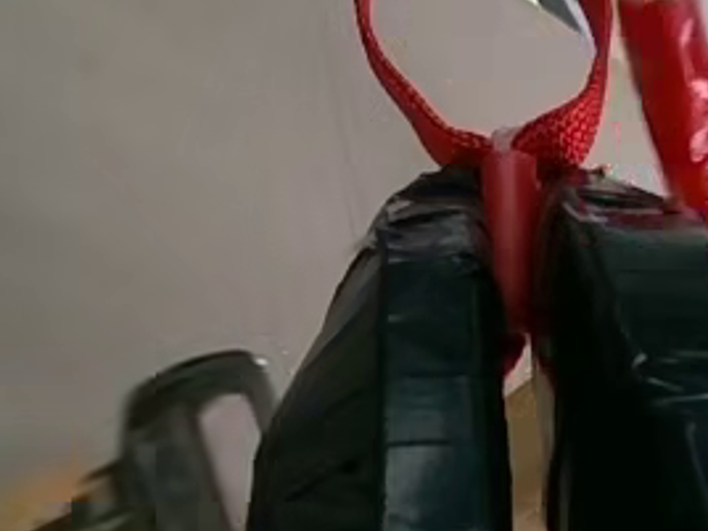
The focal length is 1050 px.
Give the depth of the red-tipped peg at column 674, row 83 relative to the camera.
10.5 cm
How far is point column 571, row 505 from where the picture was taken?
7.5 cm
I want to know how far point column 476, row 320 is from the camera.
7.0 cm
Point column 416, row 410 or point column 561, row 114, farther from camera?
Point column 561, row 114
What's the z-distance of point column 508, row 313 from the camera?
8.6 cm
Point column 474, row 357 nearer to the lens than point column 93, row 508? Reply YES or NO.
YES
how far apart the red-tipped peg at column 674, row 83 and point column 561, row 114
1.2 cm
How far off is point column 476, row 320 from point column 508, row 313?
1.6 cm
